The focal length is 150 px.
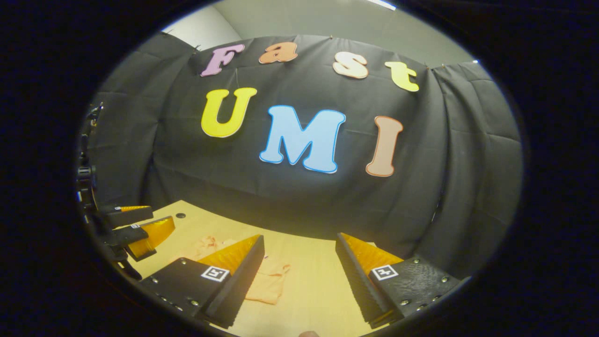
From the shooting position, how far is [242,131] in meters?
0.645

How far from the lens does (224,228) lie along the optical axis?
0.581 m

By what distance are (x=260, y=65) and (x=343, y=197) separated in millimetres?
907

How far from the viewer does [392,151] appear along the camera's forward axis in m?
0.581

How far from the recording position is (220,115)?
0.646 metres

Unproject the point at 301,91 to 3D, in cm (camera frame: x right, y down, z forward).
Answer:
(0.6, -42.8, 59.7)

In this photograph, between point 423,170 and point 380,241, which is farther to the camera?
point 380,241

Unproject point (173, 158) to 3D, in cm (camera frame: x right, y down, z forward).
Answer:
(-78.1, -9.5, 67.1)

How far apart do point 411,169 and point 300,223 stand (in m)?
0.622

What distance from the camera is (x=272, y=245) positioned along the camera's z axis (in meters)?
0.550

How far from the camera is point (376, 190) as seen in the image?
0.623 m

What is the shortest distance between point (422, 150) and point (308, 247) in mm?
763

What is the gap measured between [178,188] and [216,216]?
13.78 inches

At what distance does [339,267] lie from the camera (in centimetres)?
45.2

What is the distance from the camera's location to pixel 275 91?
0.609 m

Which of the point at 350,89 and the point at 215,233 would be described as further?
the point at 350,89

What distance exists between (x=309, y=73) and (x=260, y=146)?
0.480m

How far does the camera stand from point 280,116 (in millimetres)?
621

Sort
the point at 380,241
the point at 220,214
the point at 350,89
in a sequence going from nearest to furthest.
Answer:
1. the point at 350,89
2. the point at 380,241
3. the point at 220,214

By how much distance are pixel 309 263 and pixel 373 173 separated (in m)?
0.505

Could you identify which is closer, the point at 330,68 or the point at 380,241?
the point at 330,68

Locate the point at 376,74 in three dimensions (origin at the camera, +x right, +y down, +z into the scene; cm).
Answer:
(40.1, -58.2, 53.6)

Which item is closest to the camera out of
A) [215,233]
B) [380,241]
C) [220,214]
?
[215,233]
